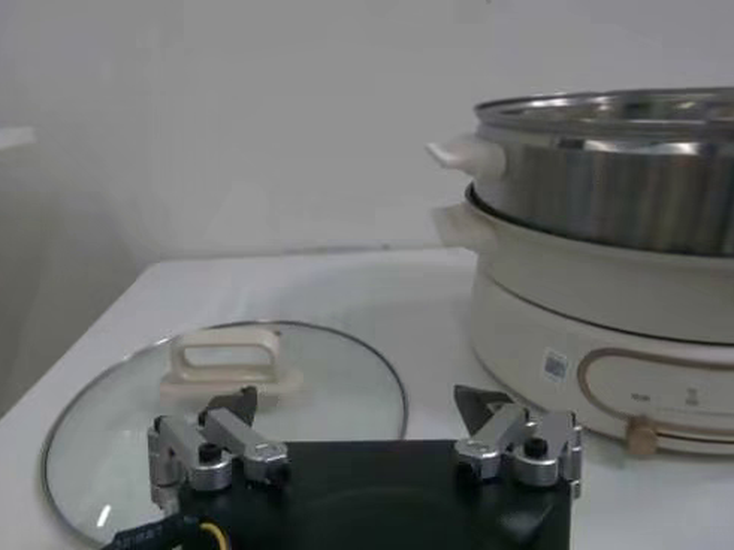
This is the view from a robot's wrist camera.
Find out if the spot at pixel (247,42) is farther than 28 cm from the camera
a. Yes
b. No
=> a. Yes
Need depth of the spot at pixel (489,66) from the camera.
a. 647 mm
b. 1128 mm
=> a. 647 mm
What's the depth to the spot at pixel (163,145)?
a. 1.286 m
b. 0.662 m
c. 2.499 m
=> b. 0.662 m
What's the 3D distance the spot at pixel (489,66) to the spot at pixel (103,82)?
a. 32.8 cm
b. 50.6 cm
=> b. 50.6 cm
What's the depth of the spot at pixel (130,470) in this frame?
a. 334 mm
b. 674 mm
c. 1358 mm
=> a. 334 mm
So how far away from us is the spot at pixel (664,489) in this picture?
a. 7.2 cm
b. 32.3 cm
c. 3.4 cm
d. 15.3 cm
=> b. 32.3 cm
